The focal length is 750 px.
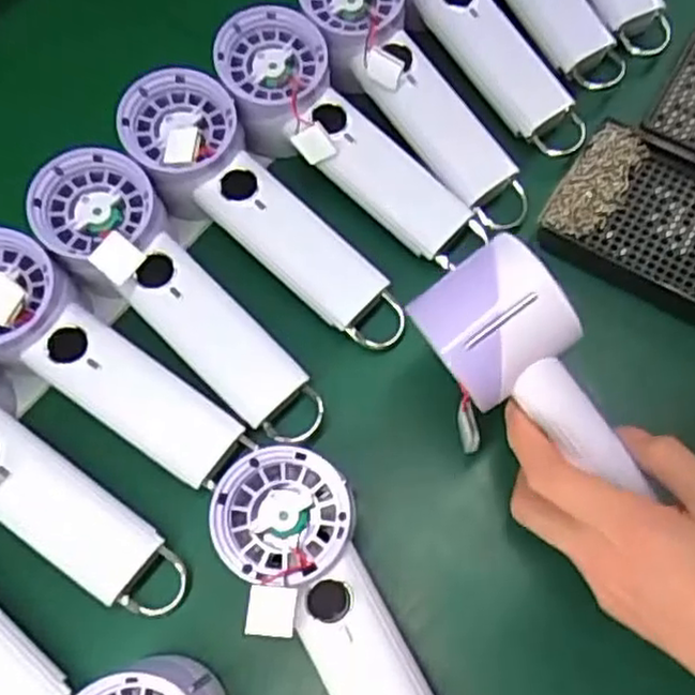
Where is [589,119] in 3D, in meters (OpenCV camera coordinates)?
(0.161, -0.151, 0.488)

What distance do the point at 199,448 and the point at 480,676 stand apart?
0.614ft

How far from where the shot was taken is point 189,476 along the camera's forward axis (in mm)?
407

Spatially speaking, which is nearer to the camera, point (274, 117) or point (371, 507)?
point (371, 507)

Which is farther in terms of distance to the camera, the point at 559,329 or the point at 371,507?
the point at 371,507

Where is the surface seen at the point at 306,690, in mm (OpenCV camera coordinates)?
(-20, 171, 373)

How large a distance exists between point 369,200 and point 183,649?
0.270m

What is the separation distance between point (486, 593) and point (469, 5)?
0.361 metres

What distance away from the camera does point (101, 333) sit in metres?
0.428

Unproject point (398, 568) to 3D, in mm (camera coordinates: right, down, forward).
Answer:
(28, 117, 392)

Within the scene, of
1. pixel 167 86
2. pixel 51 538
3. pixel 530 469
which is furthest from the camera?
pixel 167 86

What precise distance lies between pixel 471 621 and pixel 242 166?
285 millimetres

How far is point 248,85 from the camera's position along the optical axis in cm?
45.7

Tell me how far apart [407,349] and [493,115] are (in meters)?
0.162

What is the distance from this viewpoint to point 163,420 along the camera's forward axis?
414mm

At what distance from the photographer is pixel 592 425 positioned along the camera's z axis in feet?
1.080

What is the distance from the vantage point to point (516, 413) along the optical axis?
343 millimetres

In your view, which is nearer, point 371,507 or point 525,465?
point 525,465

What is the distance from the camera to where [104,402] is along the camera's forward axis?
0.415m

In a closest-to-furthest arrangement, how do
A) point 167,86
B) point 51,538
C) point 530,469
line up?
1. point 530,469
2. point 51,538
3. point 167,86

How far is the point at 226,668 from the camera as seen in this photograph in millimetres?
383

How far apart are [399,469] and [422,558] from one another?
0.164 feet

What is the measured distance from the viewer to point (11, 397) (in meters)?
0.448
